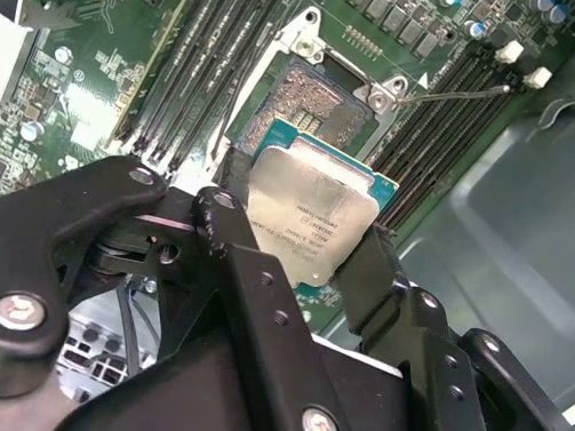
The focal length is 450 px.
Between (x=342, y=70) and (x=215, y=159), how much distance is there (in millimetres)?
81

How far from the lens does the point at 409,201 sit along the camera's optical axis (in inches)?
10.41

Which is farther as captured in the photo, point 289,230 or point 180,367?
point 289,230

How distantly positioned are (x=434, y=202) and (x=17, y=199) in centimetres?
23.3

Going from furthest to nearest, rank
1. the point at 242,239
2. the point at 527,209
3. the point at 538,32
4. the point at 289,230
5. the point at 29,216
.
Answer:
1. the point at 538,32
2. the point at 527,209
3. the point at 289,230
4. the point at 242,239
5. the point at 29,216

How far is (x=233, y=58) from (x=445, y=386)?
19.1 centimetres

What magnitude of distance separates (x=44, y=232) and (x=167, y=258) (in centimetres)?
3.6

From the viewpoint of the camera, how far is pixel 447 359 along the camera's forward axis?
0.095 meters

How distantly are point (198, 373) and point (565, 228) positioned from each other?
0.577ft

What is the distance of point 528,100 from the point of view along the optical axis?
0.798 feet

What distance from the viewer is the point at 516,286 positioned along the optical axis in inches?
7.44

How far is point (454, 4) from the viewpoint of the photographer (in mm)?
222

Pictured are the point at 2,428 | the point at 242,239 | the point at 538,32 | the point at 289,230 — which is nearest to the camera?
the point at 2,428

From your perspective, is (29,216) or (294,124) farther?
(294,124)

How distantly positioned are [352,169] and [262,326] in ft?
0.254

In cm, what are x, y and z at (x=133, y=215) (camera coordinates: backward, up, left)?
(-9.8, 0.0, 3.4)

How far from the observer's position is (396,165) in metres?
0.255

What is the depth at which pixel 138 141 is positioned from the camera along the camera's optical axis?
242 millimetres

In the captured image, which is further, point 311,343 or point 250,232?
point 250,232

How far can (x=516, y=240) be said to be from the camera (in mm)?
206

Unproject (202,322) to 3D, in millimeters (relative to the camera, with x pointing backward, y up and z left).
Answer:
(-90, -22, 17)

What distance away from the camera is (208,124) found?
0.796 feet

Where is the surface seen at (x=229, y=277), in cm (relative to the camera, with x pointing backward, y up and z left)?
(-8.3, -1.1, 1.1)
